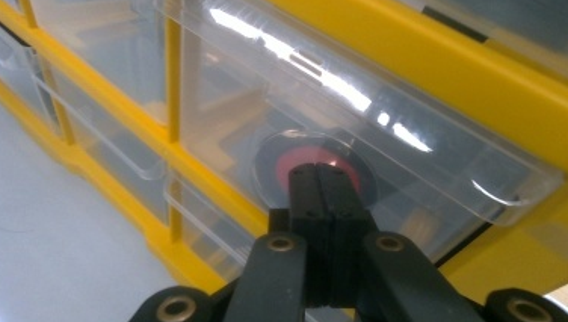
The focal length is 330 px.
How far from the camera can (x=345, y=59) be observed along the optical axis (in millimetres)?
80

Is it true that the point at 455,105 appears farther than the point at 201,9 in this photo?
No

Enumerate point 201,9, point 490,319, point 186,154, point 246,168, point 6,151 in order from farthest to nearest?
1. point 6,151
2. point 186,154
3. point 246,168
4. point 201,9
5. point 490,319

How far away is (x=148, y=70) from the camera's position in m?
0.15

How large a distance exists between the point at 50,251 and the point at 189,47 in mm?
191

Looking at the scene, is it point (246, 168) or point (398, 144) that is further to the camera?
point (246, 168)

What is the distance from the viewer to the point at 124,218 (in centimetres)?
25.2

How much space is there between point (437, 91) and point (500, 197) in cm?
2.7

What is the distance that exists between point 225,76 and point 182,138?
63mm

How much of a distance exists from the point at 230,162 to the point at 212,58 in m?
0.04

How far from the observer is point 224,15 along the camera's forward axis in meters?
0.10

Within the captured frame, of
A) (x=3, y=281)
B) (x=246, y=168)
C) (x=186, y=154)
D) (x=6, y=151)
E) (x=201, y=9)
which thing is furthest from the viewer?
(x=6, y=151)

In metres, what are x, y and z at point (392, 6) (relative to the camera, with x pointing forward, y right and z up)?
(0.070, 0.023, 0.033)

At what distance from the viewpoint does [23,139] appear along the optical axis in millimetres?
278

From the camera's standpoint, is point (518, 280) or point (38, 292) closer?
point (518, 280)

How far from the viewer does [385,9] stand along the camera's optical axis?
0.228ft

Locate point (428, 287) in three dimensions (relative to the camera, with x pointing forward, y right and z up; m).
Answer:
(0.058, 0.026, -0.023)

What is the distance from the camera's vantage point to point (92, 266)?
0.730 feet

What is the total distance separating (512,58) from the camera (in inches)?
2.55

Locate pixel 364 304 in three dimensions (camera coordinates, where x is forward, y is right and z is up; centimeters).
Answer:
(7.3, 1.8, -3.2)

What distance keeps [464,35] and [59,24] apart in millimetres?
201

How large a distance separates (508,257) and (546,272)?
0.01 m

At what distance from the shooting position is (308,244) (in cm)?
7.7
